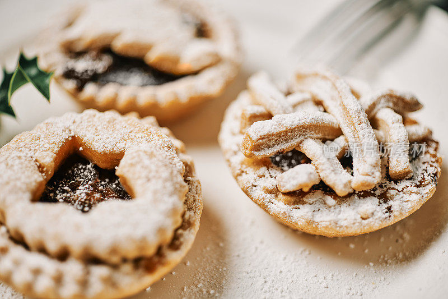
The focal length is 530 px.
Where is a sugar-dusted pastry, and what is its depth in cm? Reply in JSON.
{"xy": [330, 152], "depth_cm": 16.1}
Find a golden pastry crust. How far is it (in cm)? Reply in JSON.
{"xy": [326, 200], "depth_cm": 16.0}
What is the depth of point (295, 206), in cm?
16.1
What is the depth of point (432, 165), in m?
0.169
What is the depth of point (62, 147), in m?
0.158
